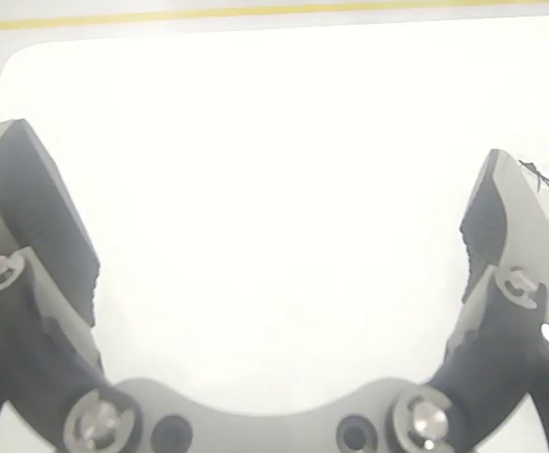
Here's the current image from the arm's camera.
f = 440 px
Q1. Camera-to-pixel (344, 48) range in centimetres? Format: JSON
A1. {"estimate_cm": 59}

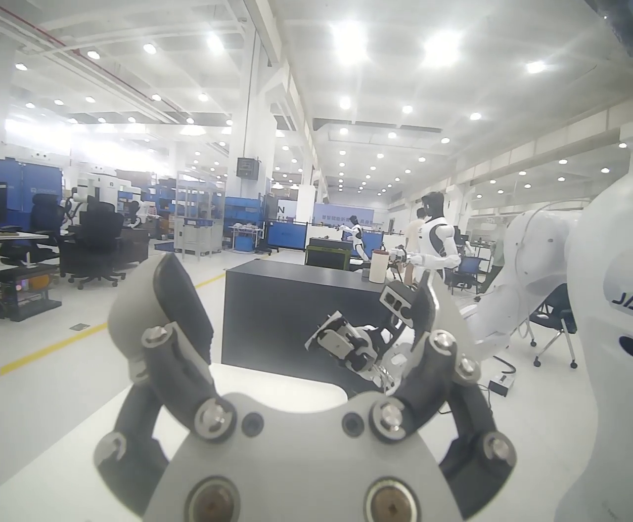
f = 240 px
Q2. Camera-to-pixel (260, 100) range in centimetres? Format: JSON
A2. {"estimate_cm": 605}

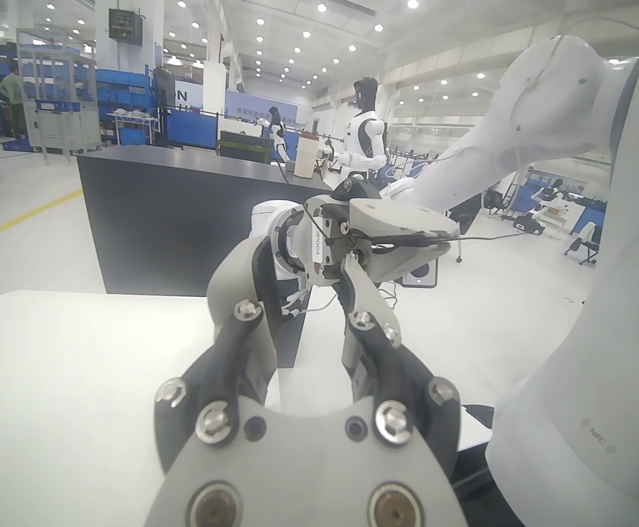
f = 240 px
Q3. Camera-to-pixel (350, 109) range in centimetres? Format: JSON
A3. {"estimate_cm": 589}

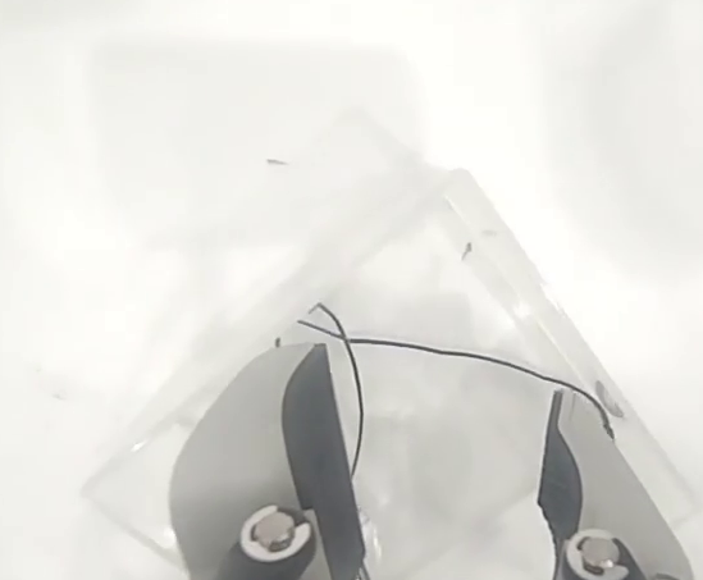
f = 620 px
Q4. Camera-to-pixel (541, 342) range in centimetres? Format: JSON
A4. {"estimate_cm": 16}

